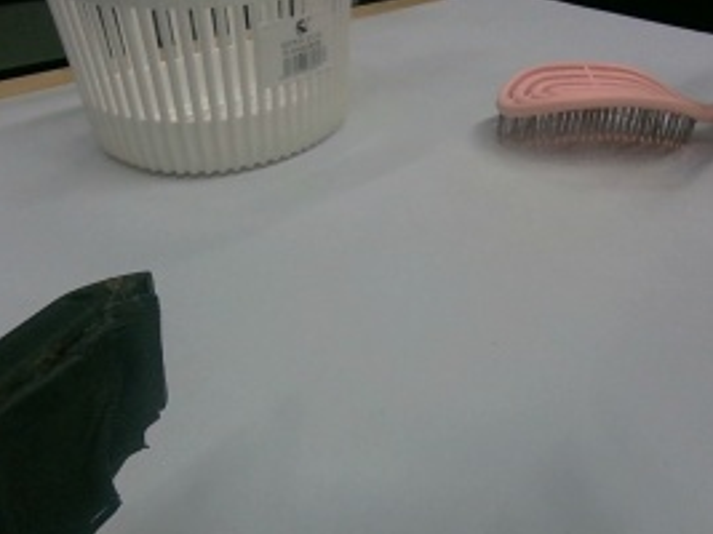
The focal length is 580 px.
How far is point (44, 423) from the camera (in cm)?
6.3
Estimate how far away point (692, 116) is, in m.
0.341
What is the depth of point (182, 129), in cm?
28.2
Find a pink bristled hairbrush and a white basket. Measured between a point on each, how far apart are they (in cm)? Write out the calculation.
Pink bristled hairbrush: at (570, 105), depth: about 32.9 cm
White basket: at (206, 36), depth: about 25.6 cm
Gap in the image plane: about 18.3 cm
Depth gap = 32.9 - 25.6 = 7.3 cm
Straight-line distance = sqrt(gap in the image plane^2 + depth gap^2) = sqrt(18.3^2 + 7.3^2) = 19.7 cm
